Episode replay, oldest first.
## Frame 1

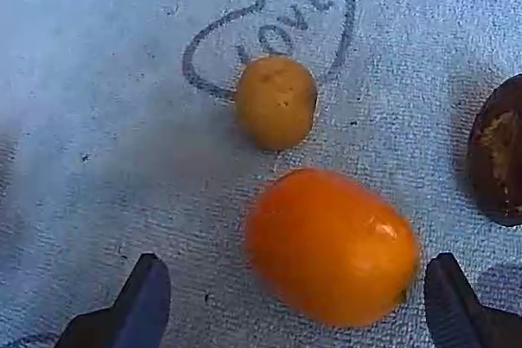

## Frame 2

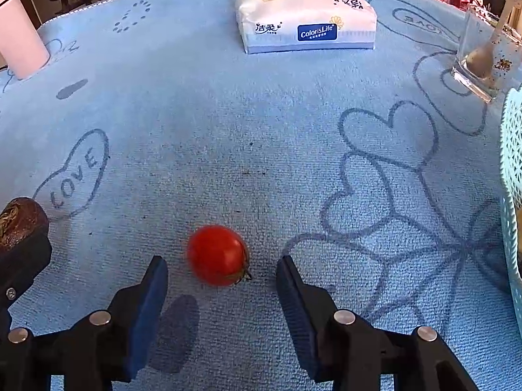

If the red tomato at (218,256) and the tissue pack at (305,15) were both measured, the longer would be the tissue pack.
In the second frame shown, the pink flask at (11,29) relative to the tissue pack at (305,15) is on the left.
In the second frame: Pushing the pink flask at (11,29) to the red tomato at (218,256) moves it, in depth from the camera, closer
